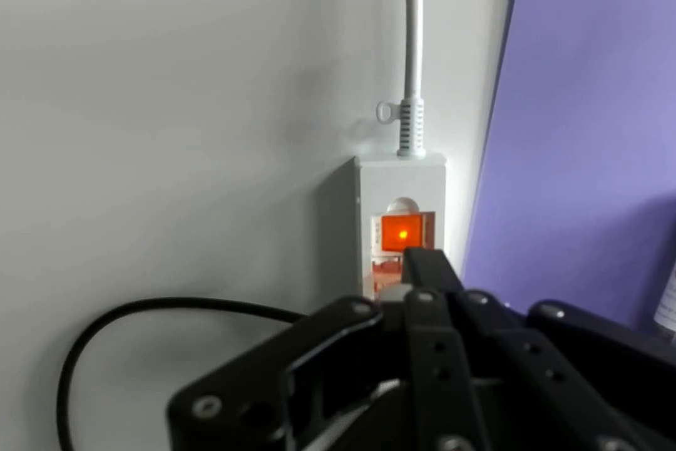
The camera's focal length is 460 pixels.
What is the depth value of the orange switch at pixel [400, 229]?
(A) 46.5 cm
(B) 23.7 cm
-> B
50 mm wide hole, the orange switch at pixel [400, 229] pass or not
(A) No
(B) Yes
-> B
